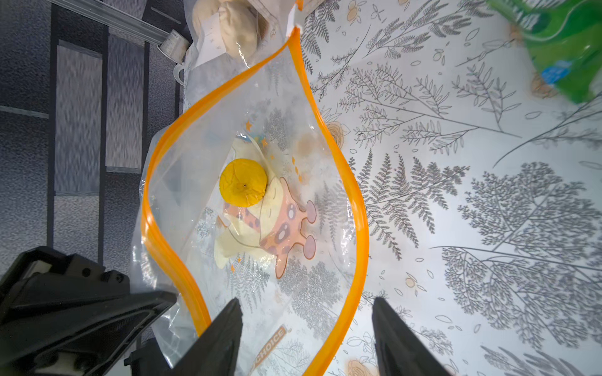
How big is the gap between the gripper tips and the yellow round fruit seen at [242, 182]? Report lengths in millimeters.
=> 235 millimeters
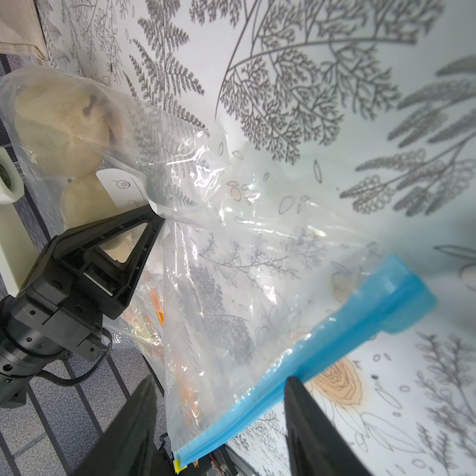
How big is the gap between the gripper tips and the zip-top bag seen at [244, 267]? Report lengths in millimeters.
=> 75 millimeters
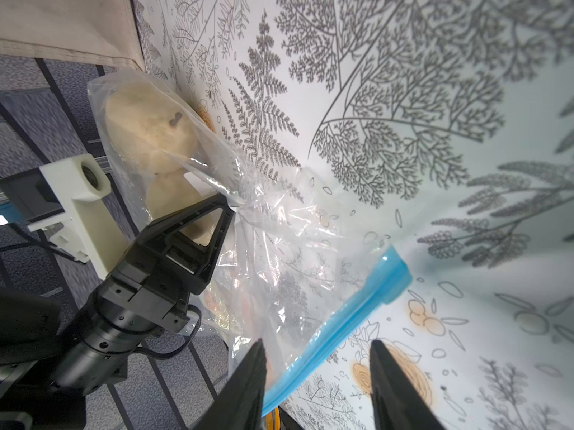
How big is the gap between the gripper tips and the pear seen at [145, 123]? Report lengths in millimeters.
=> 218 millimeters
